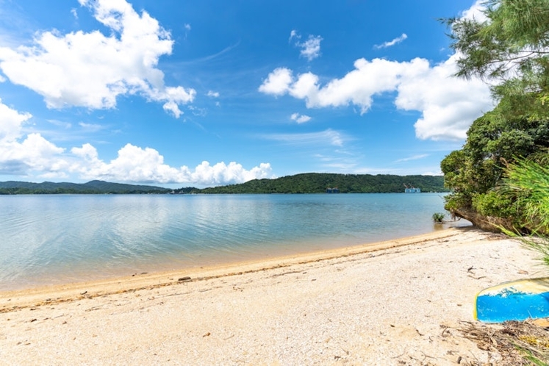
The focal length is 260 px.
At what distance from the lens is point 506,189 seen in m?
3.23

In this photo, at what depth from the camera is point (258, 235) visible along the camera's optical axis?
22.0m

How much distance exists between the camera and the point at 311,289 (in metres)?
7.50

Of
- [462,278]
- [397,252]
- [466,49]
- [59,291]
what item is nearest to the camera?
[466,49]

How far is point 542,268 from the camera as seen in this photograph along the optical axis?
7.38 metres

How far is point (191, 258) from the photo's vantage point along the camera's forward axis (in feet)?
50.1

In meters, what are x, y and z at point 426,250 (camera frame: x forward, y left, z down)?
(13.38, -7.94, 3.51)

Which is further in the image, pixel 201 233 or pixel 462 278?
pixel 201 233

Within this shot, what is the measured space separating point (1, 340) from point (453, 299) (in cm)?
1009

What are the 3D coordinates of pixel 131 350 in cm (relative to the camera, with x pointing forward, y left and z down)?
(463, 257, 303)

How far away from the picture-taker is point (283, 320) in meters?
5.45

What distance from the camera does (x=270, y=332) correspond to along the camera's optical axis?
4969 millimetres

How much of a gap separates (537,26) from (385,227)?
24.1m

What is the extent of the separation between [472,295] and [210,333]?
607 centimetres

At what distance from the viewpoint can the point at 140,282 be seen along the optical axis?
10.7m

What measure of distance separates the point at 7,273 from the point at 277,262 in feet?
42.9

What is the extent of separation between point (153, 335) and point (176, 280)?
19.4 feet

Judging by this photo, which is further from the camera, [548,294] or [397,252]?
[397,252]

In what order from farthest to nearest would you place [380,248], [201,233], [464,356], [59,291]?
[201,233] → [380,248] → [59,291] → [464,356]

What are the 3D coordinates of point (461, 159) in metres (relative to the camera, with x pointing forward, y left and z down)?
(19.70, -14.34, -1.78)

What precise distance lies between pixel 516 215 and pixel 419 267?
922 cm

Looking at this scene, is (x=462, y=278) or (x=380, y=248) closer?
(x=462, y=278)

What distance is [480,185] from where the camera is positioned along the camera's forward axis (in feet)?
57.9
